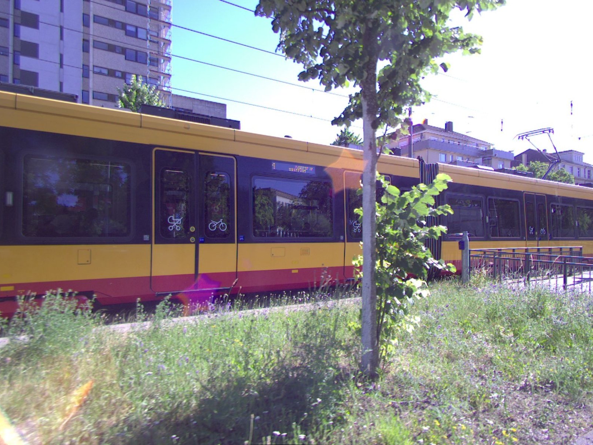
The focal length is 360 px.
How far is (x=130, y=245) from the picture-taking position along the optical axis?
579cm

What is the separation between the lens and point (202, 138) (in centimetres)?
657

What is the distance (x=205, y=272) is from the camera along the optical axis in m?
6.53

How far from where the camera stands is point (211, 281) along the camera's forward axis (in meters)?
6.60

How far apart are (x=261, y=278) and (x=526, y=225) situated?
410 inches

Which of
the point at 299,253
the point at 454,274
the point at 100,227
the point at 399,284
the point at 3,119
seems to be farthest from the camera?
the point at 454,274

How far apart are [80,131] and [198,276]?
9.51 feet

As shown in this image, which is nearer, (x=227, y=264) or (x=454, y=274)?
(x=227, y=264)

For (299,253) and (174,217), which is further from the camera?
(299,253)

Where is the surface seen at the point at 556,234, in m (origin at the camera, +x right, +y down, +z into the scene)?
(9.71, 0.43, 13.82)

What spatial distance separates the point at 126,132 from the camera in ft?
19.3

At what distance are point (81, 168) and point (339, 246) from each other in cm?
515

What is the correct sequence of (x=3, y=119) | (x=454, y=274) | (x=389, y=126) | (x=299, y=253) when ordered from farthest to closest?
(x=454, y=274), (x=299, y=253), (x=3, y=119), (x=389, y=126)

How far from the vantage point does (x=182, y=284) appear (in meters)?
6.29

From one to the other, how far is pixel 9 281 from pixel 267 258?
4.05 metres

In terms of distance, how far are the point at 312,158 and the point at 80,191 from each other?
4415mm

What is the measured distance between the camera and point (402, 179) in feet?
31.2

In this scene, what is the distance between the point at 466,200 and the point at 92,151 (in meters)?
9.67

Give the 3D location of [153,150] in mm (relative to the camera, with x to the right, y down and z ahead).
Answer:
(-2370, -1154, 6011)

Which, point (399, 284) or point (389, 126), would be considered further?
point (389, 126)

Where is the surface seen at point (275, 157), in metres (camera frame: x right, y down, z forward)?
(-0.42, -1.26, 7.38)

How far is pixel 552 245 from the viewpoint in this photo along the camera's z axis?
1355cm

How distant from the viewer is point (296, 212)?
759 cm
